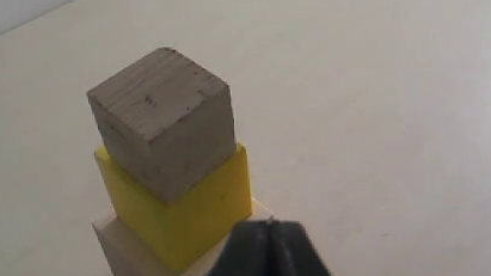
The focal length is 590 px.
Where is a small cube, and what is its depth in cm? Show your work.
Position in the image: (163, 111)
Opposite edges: (127, 67), (210, 173)
Apparent size = √((210 - 127)² + (173 - 67)²) = 135 px
Real size ≈ 6.7 cm
Distance = focal length × real size / apparent size = 590 × 6.7 / 135 = 29.3 cm
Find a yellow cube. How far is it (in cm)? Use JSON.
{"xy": [180, 230], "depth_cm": 31.3}
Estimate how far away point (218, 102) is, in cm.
28.3
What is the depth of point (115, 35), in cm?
65.5
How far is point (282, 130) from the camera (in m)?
0.53
